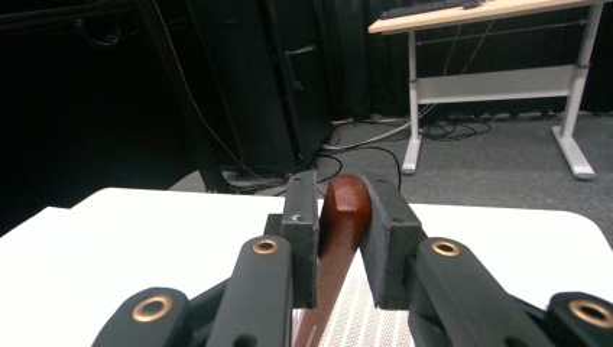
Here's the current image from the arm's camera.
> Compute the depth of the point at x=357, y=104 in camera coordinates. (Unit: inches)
From the viewpoint of this photo, the point at x=357, y=104 is 90.4 inches away.
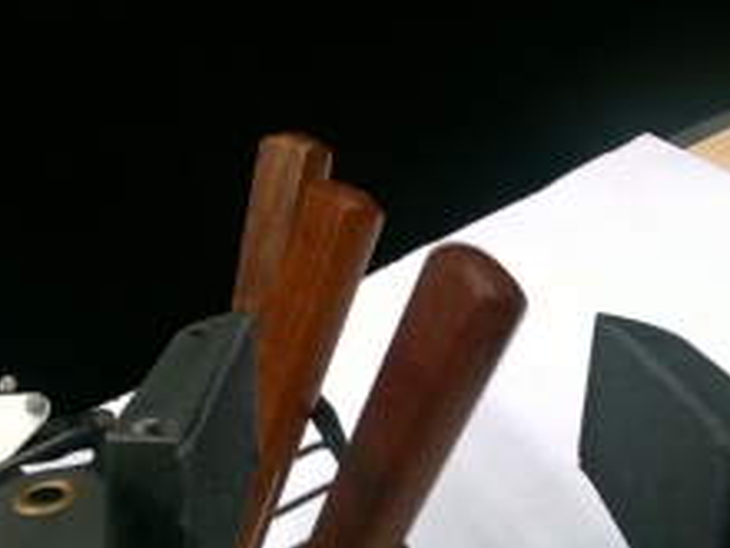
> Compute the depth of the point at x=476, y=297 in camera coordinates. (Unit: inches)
From the viewpoint of this photo, the point at x=476, y=297 is 3.8 inches away.
